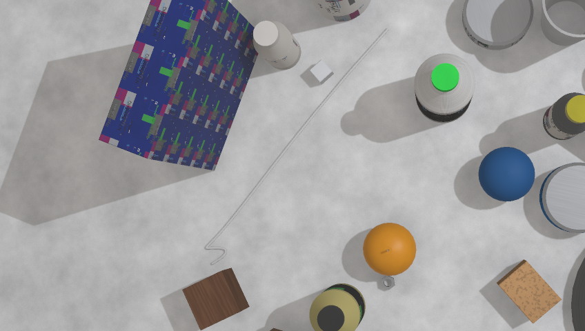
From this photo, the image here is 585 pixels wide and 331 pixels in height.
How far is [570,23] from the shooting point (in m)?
1.050

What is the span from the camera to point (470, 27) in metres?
1.039

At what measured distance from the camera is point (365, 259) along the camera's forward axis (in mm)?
1041

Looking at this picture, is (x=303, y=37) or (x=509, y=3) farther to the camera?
(x=303, y=37)

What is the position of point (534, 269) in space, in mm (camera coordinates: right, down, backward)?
(291, 125, -1014)

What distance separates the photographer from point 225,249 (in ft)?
3.634

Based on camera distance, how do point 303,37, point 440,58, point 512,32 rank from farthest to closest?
point 303,37
point 512,32
point 440,58

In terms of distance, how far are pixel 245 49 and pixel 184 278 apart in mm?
315

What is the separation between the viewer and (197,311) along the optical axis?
1.056 metres

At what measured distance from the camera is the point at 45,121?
1.162m

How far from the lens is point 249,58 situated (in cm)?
108.3

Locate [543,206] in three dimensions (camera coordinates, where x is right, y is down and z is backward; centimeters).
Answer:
(30.4, 5.0, -102.0)

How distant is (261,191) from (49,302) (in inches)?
13.03

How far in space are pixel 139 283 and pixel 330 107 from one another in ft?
1.138

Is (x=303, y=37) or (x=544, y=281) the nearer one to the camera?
(x=544, y=281)

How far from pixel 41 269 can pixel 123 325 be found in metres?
0.139

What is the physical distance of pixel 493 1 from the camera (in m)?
1.036
